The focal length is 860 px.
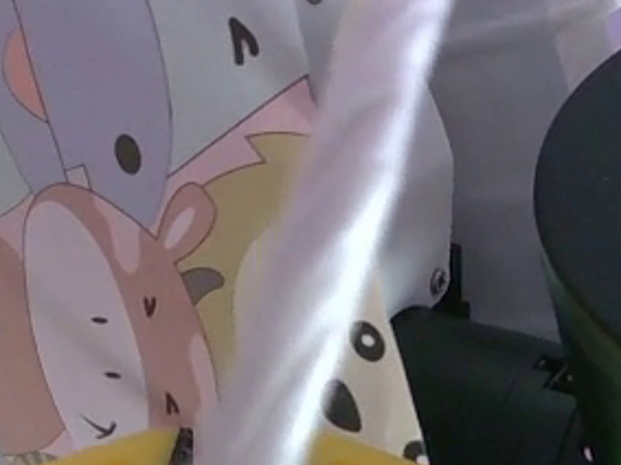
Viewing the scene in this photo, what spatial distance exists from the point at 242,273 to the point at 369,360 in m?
0.022

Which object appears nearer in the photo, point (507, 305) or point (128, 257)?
point (128, 257)

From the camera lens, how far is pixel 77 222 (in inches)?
5.59

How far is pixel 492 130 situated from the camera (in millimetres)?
221

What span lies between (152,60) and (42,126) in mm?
30

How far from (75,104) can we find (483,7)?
0.383ft

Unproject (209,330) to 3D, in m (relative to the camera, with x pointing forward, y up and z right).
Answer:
(0.128, -0.014, -0.015)

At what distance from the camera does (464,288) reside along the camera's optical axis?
23.4 centimetres

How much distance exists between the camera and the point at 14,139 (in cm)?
14.8

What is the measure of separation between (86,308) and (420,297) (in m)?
0.086

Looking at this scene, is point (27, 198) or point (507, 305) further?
point (507, 305)

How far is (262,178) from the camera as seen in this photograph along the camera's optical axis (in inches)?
4.53

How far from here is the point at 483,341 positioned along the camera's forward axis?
0.547 ft

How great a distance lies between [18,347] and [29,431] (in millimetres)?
17

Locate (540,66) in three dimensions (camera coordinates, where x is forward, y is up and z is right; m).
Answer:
(0.208, 0.040, 0.054)

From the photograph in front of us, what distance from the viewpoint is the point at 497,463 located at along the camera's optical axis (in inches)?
5.89

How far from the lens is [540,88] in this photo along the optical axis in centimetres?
21.0

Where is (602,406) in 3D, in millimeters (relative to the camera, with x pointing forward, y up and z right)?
(90, -17, 28)

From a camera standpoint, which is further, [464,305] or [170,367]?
[464,305]

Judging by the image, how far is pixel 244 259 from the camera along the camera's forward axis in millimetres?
120

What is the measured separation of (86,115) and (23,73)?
18 millimetres
